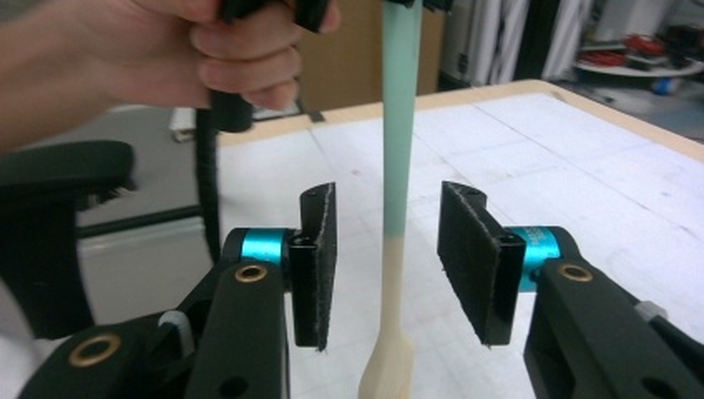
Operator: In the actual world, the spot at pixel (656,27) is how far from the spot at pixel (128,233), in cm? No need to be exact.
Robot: Close to 359 centimetres.
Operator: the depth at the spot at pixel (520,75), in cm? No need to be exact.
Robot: About 137 centimetres.
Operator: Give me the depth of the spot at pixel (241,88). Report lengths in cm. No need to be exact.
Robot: Looks like 19 centimetres.
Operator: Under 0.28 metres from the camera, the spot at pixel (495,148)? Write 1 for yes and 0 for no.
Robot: 0
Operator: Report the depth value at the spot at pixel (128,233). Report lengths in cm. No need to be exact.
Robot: It's about 126 centimetres away.
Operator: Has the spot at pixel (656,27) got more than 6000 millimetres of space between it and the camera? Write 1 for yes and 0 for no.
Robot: 0
